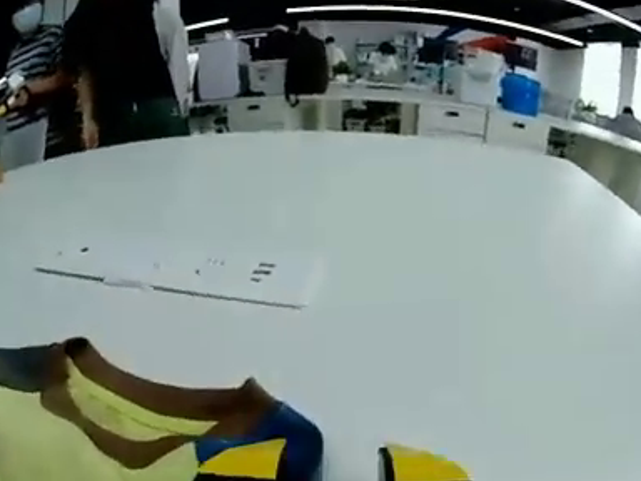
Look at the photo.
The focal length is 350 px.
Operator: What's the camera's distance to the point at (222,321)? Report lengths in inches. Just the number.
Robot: 8.3
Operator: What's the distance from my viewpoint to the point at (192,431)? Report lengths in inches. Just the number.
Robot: 5.3
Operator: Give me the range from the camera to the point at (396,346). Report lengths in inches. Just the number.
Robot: 7.4
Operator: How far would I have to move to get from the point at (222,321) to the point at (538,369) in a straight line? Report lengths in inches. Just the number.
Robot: 7.6
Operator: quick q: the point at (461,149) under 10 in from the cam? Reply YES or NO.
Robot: NO
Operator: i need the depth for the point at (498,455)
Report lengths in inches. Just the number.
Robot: 4.8
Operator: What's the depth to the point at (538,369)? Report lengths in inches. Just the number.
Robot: 6.4
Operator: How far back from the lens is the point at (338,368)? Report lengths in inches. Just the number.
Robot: 6.9
